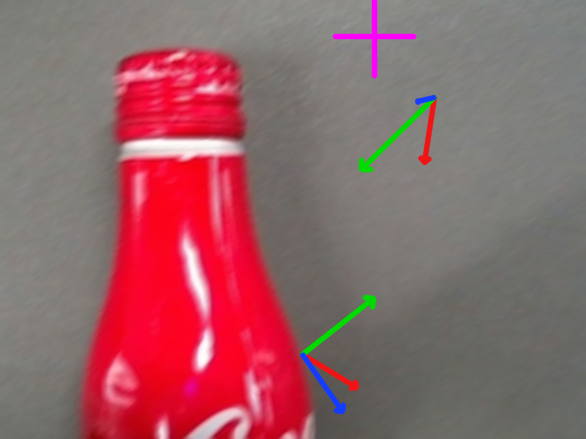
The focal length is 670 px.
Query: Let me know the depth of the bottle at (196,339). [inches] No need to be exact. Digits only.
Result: 5
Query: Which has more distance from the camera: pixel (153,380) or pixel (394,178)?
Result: pixel (394,178)
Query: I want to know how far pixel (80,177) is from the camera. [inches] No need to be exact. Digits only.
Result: 7
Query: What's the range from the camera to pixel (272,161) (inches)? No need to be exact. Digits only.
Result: 7
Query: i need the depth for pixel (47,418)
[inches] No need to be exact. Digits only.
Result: 7
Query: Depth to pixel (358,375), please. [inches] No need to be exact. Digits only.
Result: 7
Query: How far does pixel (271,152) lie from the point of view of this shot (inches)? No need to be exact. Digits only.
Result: 7
